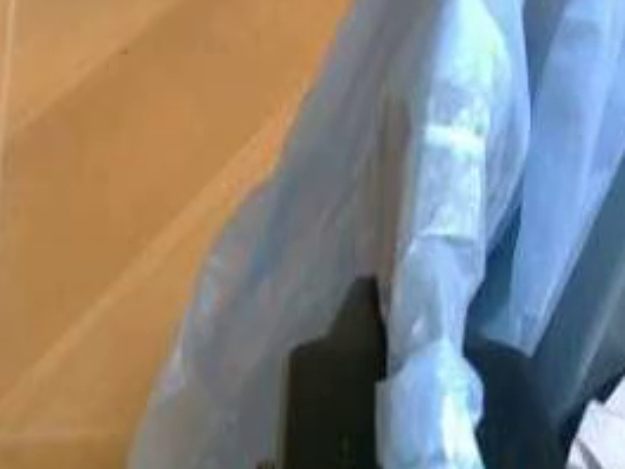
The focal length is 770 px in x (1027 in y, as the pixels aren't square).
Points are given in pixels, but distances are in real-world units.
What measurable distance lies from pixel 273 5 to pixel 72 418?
14.40 inches

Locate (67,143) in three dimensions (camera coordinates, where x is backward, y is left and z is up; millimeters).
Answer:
(-602, 190, 52)

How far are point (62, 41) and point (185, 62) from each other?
102 mm

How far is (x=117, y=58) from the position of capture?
65.6cm

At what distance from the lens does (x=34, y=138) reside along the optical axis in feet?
1.962

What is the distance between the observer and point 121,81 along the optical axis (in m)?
0.645

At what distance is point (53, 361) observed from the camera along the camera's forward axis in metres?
0.508

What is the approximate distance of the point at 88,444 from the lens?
48.8 centimetres

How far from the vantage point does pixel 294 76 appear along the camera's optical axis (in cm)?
68.8

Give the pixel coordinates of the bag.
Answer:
(619, 36)

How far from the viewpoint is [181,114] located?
25.18 inches

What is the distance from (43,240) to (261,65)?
0.229 meters

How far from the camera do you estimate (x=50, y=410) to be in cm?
49.2

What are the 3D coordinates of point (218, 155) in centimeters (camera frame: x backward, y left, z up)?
(-62.6, 7.6, 4.7)

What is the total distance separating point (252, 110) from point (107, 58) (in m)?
0.124
